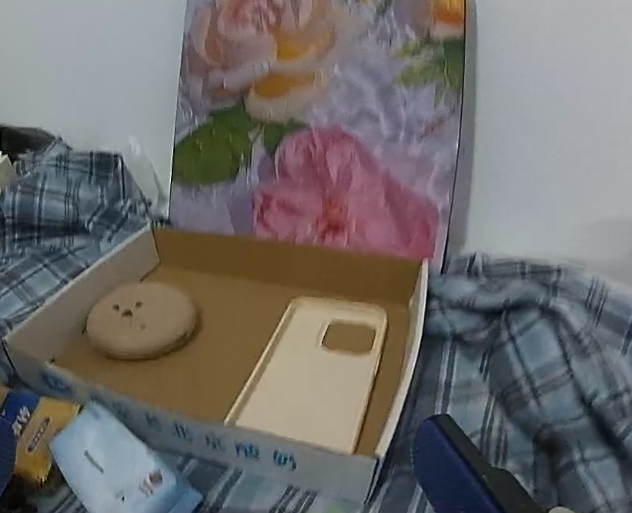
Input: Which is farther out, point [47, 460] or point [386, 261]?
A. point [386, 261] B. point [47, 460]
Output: A. point [386, 261]
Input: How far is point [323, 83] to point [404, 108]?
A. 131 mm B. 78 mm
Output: B. 78 mm
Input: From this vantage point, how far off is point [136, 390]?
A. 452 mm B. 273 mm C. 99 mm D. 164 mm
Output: B. 273 mm
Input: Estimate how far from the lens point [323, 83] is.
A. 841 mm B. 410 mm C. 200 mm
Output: B. 410 mm
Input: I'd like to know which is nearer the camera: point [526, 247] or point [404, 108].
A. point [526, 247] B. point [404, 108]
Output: B. point [404, 108]
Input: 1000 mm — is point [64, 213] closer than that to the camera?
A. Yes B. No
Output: A. Yes
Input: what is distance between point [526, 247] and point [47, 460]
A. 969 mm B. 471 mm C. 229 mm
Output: B. 471 mm
